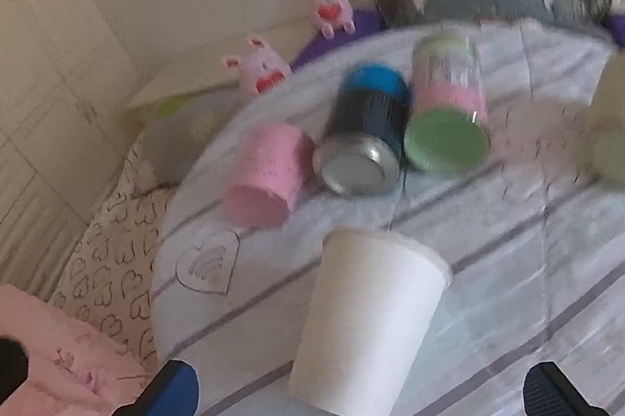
Operator: How long is the white paper cup near <378, 288> physically in cm? Roughly is fine.
Robot: 9 cm
Operator: I'm about to grab the white paper cup near <378, 288>. How wide is it in cm? Roughly is fine.
Robot: 6 cm
Operator: In this picture, how far from the camera is the white paper cup near <378, 288> in cm? Roughly is fine.
Robot: 18 cm
